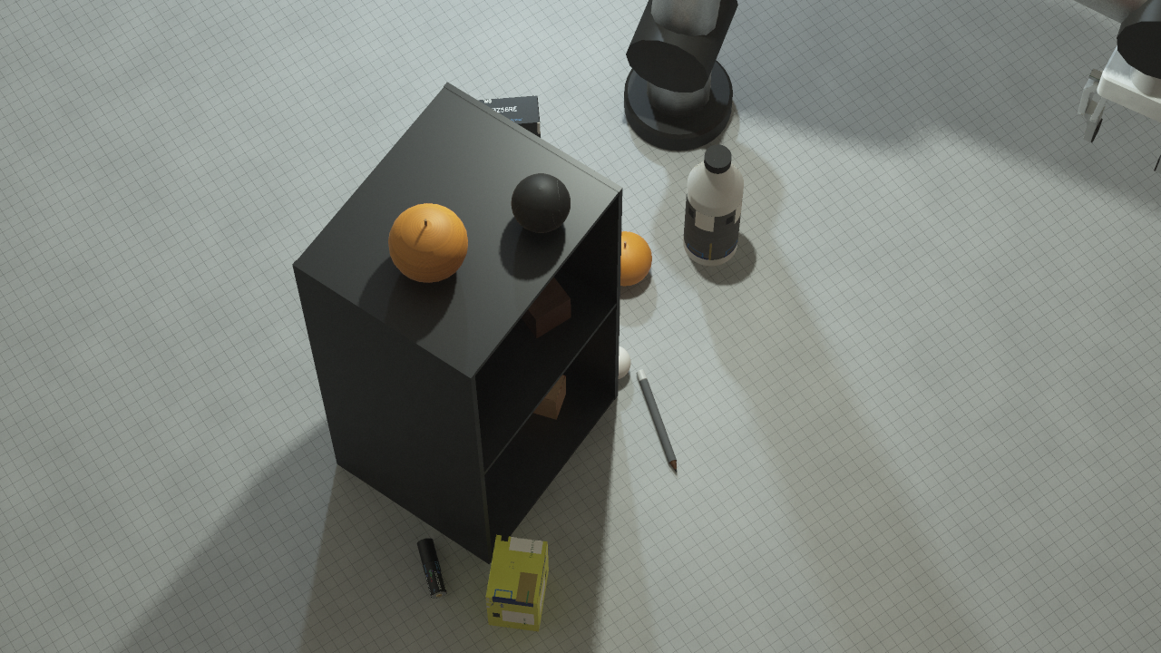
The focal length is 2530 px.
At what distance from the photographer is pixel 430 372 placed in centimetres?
241.2

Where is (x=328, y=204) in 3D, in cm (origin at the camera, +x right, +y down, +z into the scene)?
(-29.7, -14.4, 298.6)

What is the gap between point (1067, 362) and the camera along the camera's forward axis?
9.482 ft

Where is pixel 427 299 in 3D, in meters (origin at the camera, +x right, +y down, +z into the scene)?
(-0.145, -0.025, 2.395)

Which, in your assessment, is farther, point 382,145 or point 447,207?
point 382,145

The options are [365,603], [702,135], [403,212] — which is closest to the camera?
[403,212]

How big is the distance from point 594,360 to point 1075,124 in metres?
0.677

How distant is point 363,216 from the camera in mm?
2436

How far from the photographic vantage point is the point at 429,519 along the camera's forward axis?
278.6cm

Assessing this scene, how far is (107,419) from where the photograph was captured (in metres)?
2.862

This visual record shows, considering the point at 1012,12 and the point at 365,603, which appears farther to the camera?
the point at 1012,12

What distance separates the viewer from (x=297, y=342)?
9.531ft

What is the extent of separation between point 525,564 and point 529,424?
215 millimetres

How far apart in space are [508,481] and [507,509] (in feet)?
0.111

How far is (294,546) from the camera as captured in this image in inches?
109.94

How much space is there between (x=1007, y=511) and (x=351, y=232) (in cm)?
84.4

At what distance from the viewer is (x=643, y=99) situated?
3009mm
